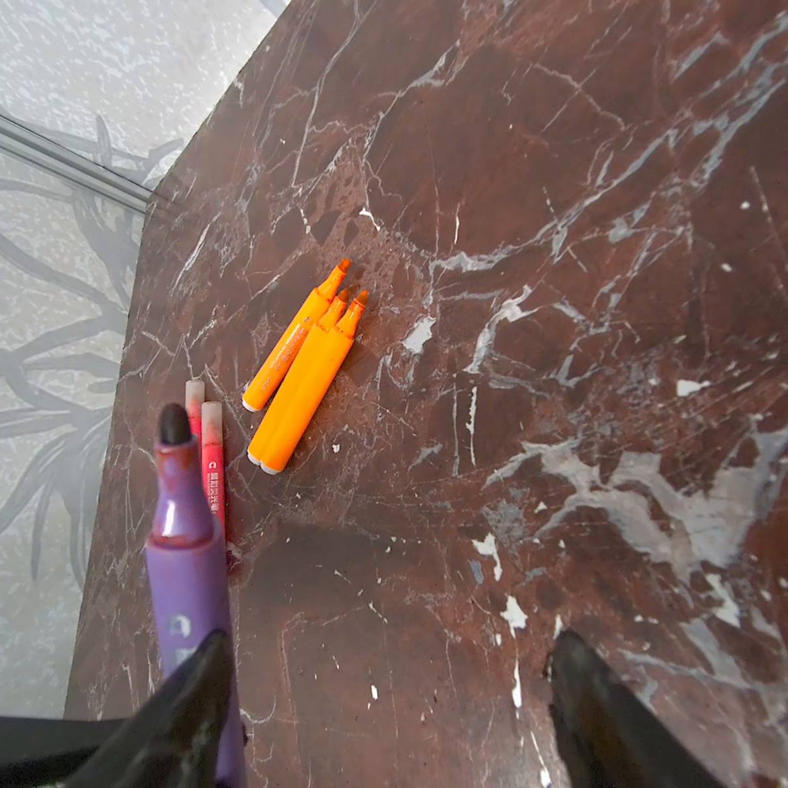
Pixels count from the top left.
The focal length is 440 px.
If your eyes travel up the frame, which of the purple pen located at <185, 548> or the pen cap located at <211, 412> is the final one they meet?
the pen cap
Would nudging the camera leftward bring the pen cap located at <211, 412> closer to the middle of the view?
yes
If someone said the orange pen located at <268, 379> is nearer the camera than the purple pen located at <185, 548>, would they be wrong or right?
wrong
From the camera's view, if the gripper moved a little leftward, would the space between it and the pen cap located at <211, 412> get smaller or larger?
smaller
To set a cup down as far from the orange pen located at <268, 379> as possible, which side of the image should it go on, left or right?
right
